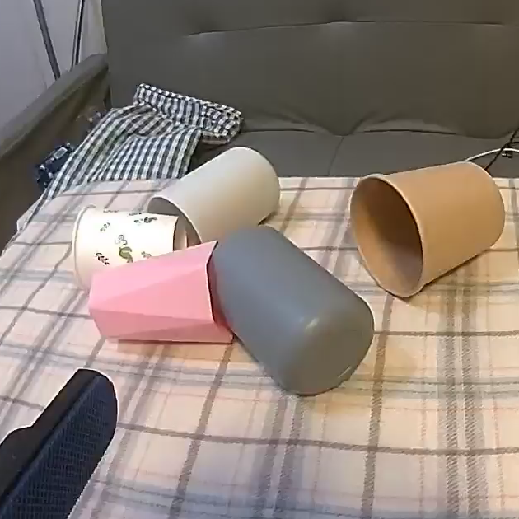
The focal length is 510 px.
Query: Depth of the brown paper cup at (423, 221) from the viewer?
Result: 32.0 centimetres
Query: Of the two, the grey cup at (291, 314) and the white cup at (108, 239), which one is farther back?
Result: the white cup
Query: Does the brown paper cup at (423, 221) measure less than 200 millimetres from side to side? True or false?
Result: true
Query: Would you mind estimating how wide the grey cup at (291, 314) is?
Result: 6.7 centimetres
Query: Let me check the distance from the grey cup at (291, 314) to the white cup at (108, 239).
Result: 17.0 centimetres
